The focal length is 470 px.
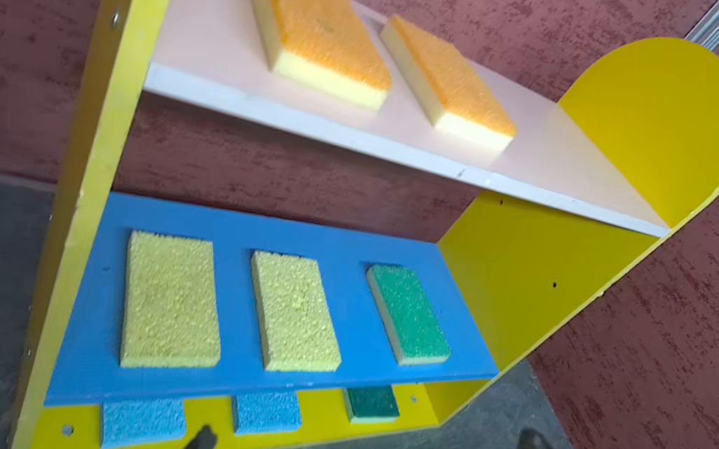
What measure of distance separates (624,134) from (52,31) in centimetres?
63.7

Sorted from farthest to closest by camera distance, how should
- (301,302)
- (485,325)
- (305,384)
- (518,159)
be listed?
(485,325), (301,302), (305,384), (518,159)

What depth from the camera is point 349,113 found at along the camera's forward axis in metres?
0.255

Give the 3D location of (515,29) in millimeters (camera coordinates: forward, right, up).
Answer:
(663, 226, 264)

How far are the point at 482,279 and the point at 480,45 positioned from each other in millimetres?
313

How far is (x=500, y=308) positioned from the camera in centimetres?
62.5

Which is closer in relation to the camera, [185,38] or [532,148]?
[185,38]

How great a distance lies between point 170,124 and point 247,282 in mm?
261

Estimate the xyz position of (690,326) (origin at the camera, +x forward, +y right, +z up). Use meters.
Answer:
(0.757, 0.527, -0.149)

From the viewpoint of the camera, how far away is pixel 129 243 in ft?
1.443

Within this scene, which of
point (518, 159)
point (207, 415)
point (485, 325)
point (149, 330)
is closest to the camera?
point (518, 159)

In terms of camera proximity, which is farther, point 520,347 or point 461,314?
point 461,314

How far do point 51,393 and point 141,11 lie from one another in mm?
286

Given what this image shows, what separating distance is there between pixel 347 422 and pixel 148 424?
9.40 inches

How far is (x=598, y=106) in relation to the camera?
0.542m

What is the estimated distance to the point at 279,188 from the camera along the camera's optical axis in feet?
2.507

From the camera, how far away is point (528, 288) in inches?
23.42

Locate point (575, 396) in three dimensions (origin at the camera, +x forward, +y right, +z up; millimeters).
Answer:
(902, 404, -297)

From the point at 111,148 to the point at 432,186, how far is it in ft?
2.276

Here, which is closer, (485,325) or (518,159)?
(518,159)

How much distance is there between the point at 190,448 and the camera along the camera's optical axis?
9.1 cm

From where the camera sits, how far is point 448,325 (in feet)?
2.041

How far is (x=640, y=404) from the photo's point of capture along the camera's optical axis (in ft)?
2.637
